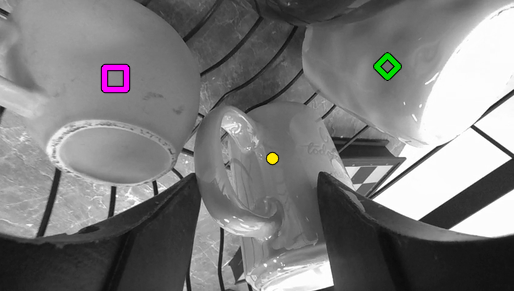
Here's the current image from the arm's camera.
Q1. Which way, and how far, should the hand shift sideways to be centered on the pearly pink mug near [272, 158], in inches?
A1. 0.4 right

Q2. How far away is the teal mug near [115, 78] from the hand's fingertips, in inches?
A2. 3.4

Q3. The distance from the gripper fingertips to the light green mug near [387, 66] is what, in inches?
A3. 3.4

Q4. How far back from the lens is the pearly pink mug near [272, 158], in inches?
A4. 6.2

